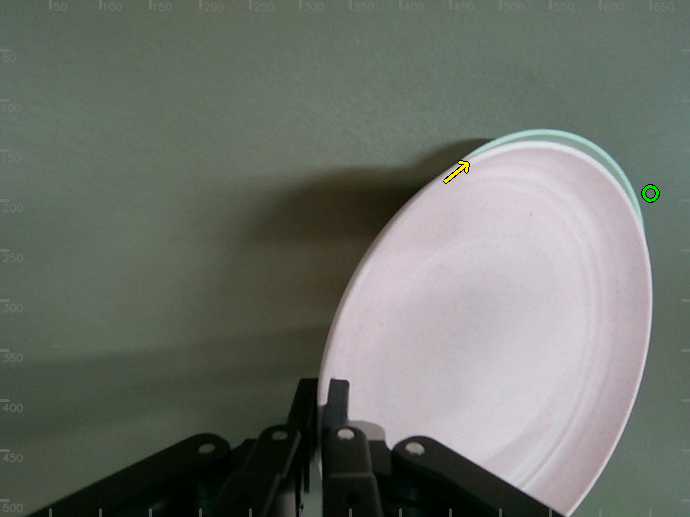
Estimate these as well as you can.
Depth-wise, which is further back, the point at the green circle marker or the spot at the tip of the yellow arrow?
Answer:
The point at the green circle marker
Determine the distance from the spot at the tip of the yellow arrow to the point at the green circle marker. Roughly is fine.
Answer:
21 cm
